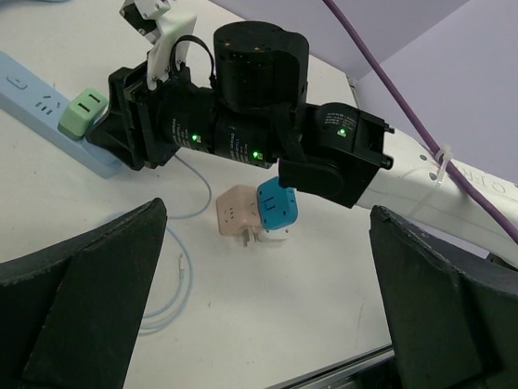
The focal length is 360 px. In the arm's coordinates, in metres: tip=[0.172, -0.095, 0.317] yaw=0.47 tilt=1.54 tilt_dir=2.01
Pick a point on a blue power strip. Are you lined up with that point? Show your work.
Blue power strip: at (14, 87)
Going straight down, the gripper lands at: (49, 332)
Offset right in the image ≈ -0.123 m
Offset up in the image ≈ 0.215 m
Image right, in the arm's axes = (cos(yaw), sin(yaw)) = (cos(0.47), sin(0.47)) = (0.892, 0.453)
Image up, in the arm's axes = (-sin(yaw), cos(yaw)) = (-0.453, 0.892)
Move = offset right × image right + offset up × image up = -0.123 × (0.892, 0.453) + 0.215 × (-0.453, 0.892) = (-0.207, 0.136) m
New position = tip + move = (0.172, -0.095) + (-0.207, 0.136) = (-0.035, 0.041) m
Length of the move = √((-0.207)² + 0.136²) = 0.248 m
Lined up (within 0.02 m)? 0.248 ≥ 0.02, so no
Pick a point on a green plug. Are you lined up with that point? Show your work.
Green plug: at (85, 108)
Going straight down, the gripper lands at: (49, 332)
Offset right in the image ≈ -0.059 m (as if seen from straight overhead; perspective puts the point's pixel right of the landing spot)
Offset up in the image ≈ 0.196 m
Image right, in the arm's axes = (cos(yaw), sin(yaw)) = (cos(0.47), sin(0.47)) = (0.892, 0.453)
Image up, in the arm's axes = (-sin(yaw), cos(yaw)) = (-0.453, 0.892)
Move = offset right × image right + offset up × image up = -0.059 × (0.892, 0.453) + 0.196 × (-0.453, 0.892) = (-0.141, 0.148) m
New position = tip + move = (0.172, -0.095) + (-0.141, 0.148) = (0.031, 0.053) m
Length of the move = √((-0.141)² + 0.148²) = 0.204 m
Lined up (within 0.02 m)? 0.204 ≥ 0.02, so no
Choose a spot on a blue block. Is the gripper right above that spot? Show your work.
Blue block: at (278, 207)
Going straight down, the gripper lands at: (49, 332)
Offset right in the image ≈ 0.188 m
Offset up in the image ≈ 0.169 m
Image right, in the arm's axes = (cos(yaw), sin(yaw)) = (cos(0.47), sin(0.47)) = (0.892, 0.453)
Image up, in the arm's axes = (-sin(yaw), cos(yaw)) = (-0.453, 0.892)
Move = offset right × image right + offset up × image up = 0.188 × (0.892, 0.453) + 0.169 × (-0.453, 0.892) = (0.091, 0.236) m
New position = tip + move = (0.172, -0.095) + (0.091, 0.236) = (0.263, 0.141) m
Length of the move = √(0.091² + 0.236²) = 0.253 m
Lined up (within 0.02 m)? 0.253 ≥ 0.02, so no
